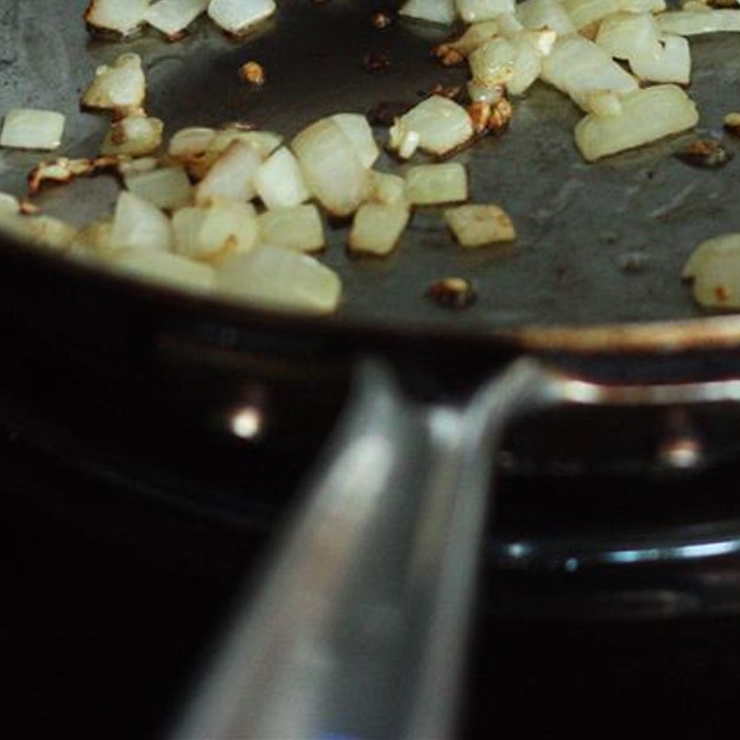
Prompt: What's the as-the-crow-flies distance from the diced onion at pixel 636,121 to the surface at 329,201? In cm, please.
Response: 4.7 cm

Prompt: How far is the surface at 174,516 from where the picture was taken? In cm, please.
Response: 37.3 cm

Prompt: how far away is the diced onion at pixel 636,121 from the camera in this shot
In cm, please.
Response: 42.9 cm

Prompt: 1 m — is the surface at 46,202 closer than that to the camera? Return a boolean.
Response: True

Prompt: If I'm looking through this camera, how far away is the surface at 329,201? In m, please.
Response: 0.413 m

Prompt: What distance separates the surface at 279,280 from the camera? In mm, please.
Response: 391 mm

